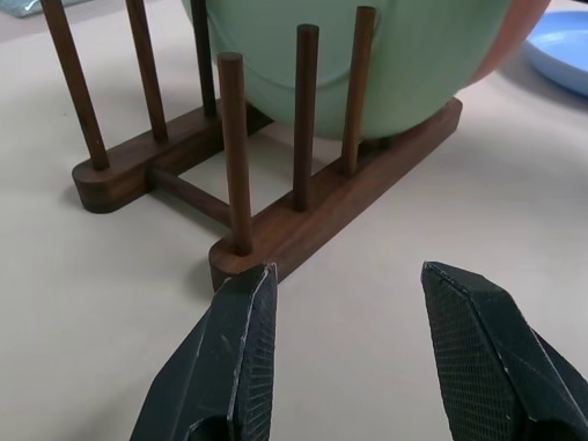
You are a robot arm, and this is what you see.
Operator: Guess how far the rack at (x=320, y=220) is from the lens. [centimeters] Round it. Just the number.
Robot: 20
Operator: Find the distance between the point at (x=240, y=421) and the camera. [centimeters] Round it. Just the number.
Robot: 6
